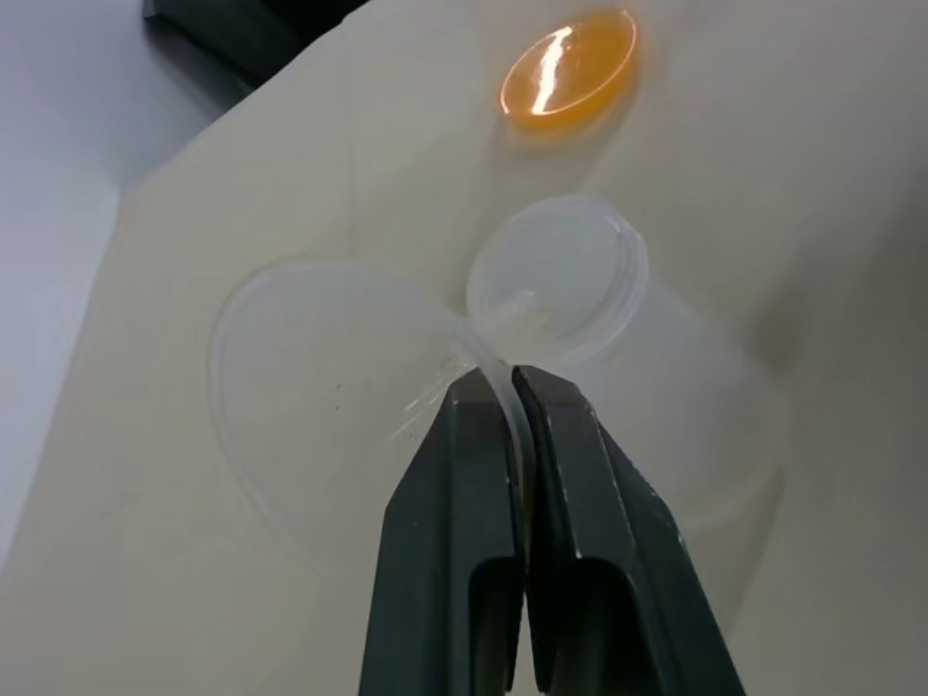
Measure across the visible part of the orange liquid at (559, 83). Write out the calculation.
Real size: about 8.1 cm
Edges: (505, 115), (638, 39)
Apparent size = sqrt((638 - 505)^2 + (115 - 39)^2) = 153 px
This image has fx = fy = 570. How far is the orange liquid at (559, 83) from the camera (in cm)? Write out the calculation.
Depth = focal length * real size / apparent size = 570 * 8.1 / 153 = 30.2 cm
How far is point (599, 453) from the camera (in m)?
0.070
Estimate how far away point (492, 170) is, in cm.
32.2
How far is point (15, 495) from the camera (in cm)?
47.7
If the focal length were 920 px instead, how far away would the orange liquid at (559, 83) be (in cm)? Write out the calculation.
Depth = focal length * real size / apparent size = 920 * 8.1 / 153 = 48.7 cm
